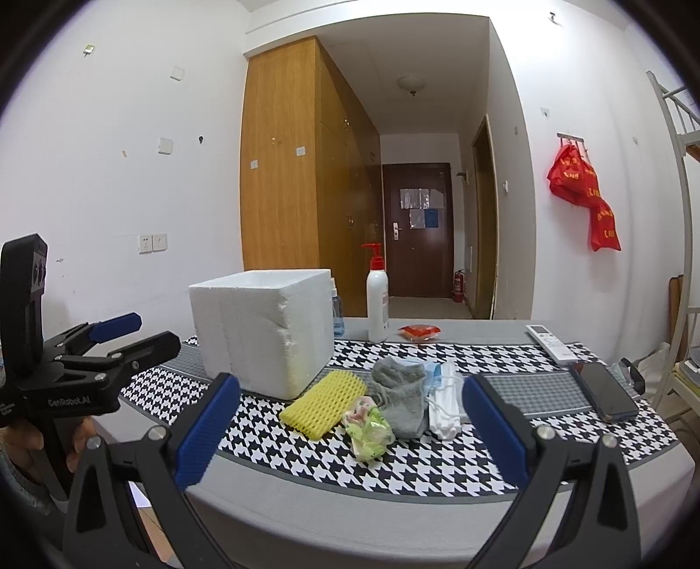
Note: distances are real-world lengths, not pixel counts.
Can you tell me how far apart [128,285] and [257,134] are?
1.305 metres

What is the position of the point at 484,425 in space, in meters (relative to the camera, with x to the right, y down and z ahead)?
(0.049, 0.047, 0.082)

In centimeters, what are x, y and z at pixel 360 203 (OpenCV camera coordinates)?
(10.5, -95.4, 260.2)

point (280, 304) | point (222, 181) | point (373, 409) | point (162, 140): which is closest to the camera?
point (373, 409)

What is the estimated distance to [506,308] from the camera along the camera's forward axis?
5.682ft

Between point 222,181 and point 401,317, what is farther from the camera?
point 401,317

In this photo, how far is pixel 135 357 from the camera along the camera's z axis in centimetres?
11.7

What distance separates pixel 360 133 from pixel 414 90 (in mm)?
791

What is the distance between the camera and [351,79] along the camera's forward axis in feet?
6.595

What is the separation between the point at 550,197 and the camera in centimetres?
107.3

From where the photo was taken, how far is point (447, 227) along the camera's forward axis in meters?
3.698

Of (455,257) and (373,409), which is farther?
(455,257)

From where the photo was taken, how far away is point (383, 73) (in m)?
1.871

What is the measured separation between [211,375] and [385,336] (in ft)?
1.140

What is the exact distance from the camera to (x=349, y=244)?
7.436ft

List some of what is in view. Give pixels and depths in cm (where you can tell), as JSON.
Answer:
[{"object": "remote", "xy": [552, 342], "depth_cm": 41.5}, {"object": "dark phone", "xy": [606, 392]}, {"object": "red packet", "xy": [419, 332], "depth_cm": 53.5}, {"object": "white foam box", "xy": [263, 328], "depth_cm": 33.0}, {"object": "yellow foam net sleeve", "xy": [324, 403]}, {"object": "houndstooth tablecloth", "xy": [333, 460], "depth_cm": 24.0}]

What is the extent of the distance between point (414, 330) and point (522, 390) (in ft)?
0.884

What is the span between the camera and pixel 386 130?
3.451m
